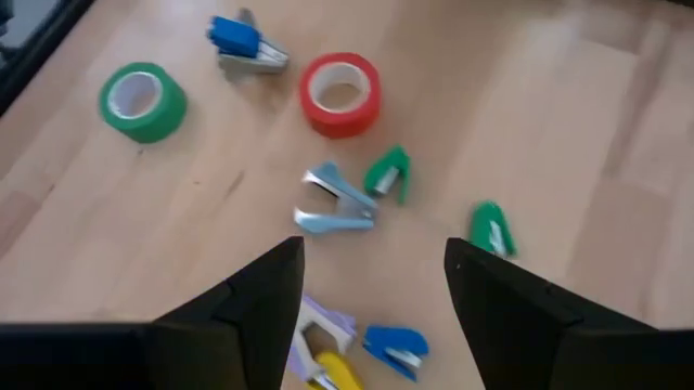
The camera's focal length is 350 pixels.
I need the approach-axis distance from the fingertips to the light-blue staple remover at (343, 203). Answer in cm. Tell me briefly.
Estimated 12.8 centimetres.
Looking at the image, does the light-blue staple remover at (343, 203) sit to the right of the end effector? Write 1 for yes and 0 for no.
0
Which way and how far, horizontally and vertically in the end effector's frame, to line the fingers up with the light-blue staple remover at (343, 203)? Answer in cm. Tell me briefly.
It's 1.3 centimetres to the left and 3.4 centimetres down.
